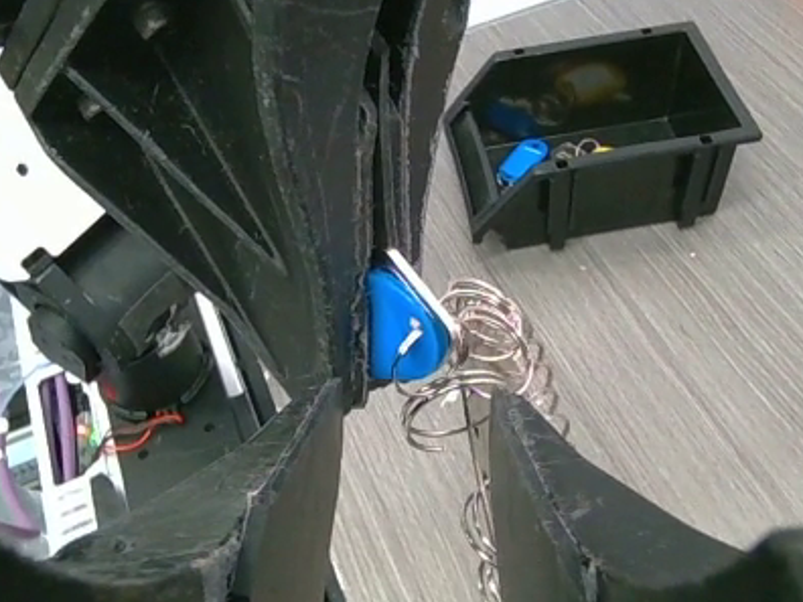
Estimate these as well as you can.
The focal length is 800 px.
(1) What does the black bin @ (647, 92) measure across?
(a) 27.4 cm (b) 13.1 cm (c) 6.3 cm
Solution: b
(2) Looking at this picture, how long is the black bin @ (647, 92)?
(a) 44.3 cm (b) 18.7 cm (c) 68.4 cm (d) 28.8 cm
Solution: b
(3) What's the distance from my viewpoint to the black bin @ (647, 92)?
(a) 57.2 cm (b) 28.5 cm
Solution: a
